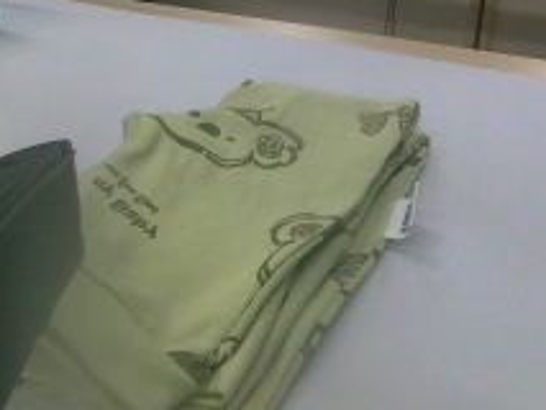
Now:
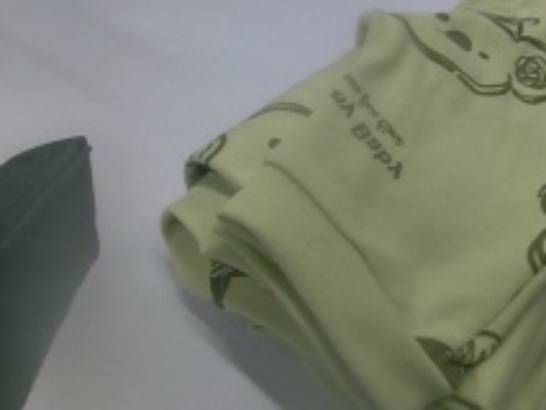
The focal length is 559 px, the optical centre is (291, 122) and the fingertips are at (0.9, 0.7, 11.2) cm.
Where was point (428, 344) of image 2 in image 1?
[177, 355]
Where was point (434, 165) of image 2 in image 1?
[185, 223]
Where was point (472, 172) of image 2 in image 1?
[218, 225]
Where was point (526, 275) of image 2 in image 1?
[256, 288]
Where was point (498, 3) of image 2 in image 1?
[246, 101]
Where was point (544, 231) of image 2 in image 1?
[270, 255]
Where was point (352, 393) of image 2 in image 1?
[111, 409]
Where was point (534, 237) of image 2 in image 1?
[263, 261]
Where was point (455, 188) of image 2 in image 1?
[203, 238]
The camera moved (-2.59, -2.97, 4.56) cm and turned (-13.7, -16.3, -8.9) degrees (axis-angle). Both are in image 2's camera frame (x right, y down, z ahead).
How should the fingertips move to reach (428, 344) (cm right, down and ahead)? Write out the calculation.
Match in image 1: (177, 355)
Lens distortion: small
Corrected for the turn = (177, 355) rotated by (13.7, 16.3, 8.9) degrees = (318, 200)
Parallax in y = 200 - 344 = -144 px
Pixels from centre = 200 - 122 = 78 px
Depth = (focal length * move down - pixels from centre * move ahead) / parallax = (559 * (-2.97) - 78 * 4.56) / (-144) = (-1660.23 - 355.68) / (-144) = -2015.91 / (-144) = 14.0 cm
Right of the camera = (x - centre x) * depth / focal length = (428 - 291) * 14.0 / 559 = 3.4 cm
Down from the camera = (y - centre y) * depth / focal length = (344 - 122) * 14.0 / 559 = 5.6 cm
From the fingertips = (right, down, depth) - fingertips = (3.4, 5.6, 14.0) - (0.9, 0.7, 11.2) = (2.5, 4.9, 2.8) cm
If I closed now, would that point be between the fingertips? no
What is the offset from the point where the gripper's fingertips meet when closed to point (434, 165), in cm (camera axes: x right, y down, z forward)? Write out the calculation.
Match in image 1: (185, 223)
Lens distortion: small
Corrected for the turn = (185, 223) rotated by (13.7, 16.3, 8.9) degrees = (342, 83)
Parallax in x = 342 - 434 = -92 px
Pixels from centre = 342 - 291 = 51 px
Depth = (focal length * move right - pixels from centre * move ahead) / parallax = (559 * (-2.59) - 51 * 4.56) / (-92) = (-1447.81 - 232.56) / (-92) = -1680.37 / (-92) = 18.3 cm
Right of the camera = (x - centre x) * depth / focal length = (434 - 291) * 18.3 / 559 = 4.7 cm
Down from the camera = (y - centre y) * depth / focal length = (165 - 122) * 18.3 / 559 = 1.4 cm
From the fingertips = (right, down, depth) - fingertips = (4.7, 1.4, 18.3) - (0.9, 0.7, 11.2) = (3.8, 0.7, 7.1) cm
If I closed now, would that point be between the fingertips? no
